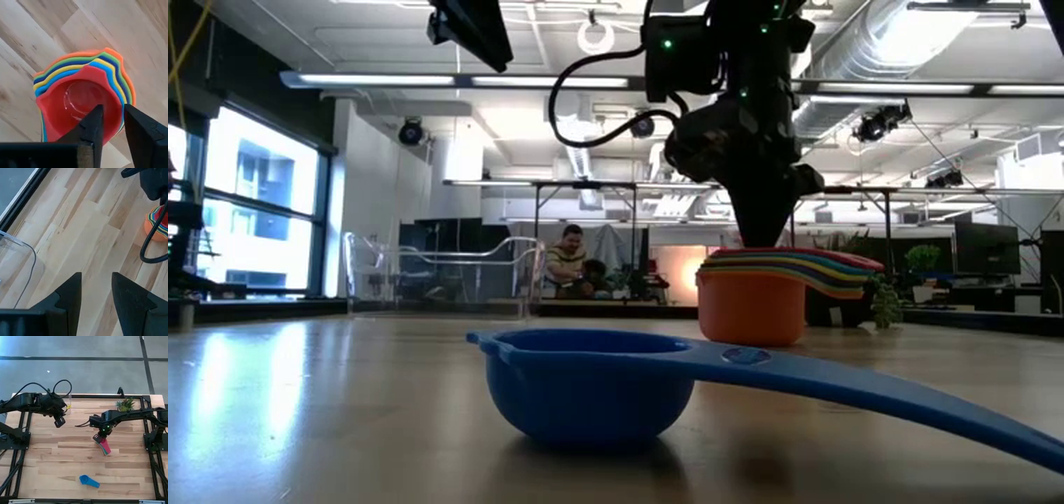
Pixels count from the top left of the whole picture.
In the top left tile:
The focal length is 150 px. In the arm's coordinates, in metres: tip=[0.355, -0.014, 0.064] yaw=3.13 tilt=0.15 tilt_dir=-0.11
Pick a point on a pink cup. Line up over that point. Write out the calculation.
Pink cup: pixel (81, 105)
Spot straight below the gripper: (116, 106)
Gap right in the picture: about -0.031 m
Gap up in the picture: about -0.008 m
Picture right, in the arm's axes = (cos(yaw), sin(yaw)) = (cos(3.13), sin(3.13)) = (-1.000, 0.012)
Picture up, in the arm's axes = (-sin(yaw), cos(yaw)) = (-0.012, -1.000)
Move = gap right * picture right + gap up * picture up = -0.031 * (-1.000, 0.012) + (-0.008) * (-0.012, -1.000) = (0.031, 0.008) m
Target = tip + move = (0.355, -0.014) + (0.031, 0.008) = (0.386, -0.006) m
Distance to move = sqrt(0.031^2 + 0.008^2) = 0.032 m
Lined up to begin with (within 0.02 m)? 0.032 >= 0.02, so no
